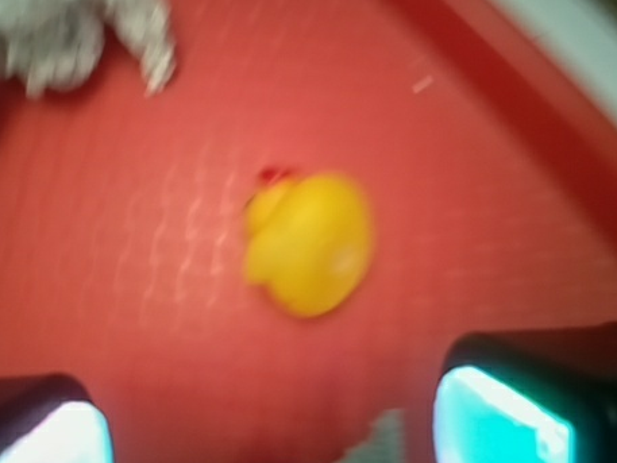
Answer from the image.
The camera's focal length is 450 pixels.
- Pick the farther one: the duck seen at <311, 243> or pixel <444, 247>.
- Pixel <444, 247>
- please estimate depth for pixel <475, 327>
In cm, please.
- 11.7 cm
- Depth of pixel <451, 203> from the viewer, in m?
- 0.123 m
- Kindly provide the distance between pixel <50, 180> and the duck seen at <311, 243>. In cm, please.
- 7.6 cm
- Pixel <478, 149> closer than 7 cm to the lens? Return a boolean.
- False
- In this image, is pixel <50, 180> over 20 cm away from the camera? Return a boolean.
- False
